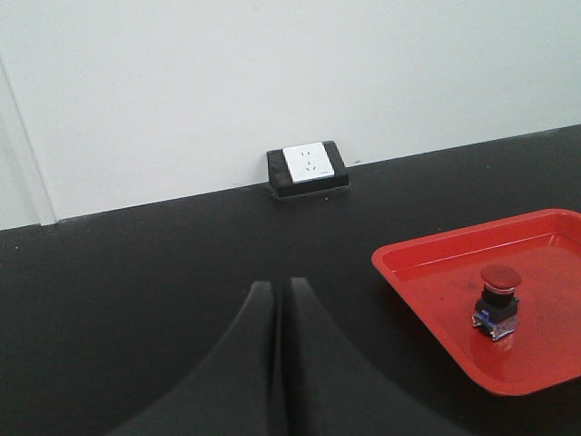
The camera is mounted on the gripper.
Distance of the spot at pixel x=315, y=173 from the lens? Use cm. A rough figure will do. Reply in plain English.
Roughly 88 cm from the viewpoint.
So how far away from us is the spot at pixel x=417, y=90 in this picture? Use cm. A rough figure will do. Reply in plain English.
It's about 96 cm away.
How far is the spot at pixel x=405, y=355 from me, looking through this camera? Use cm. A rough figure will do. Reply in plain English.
Depth: 48 cm.
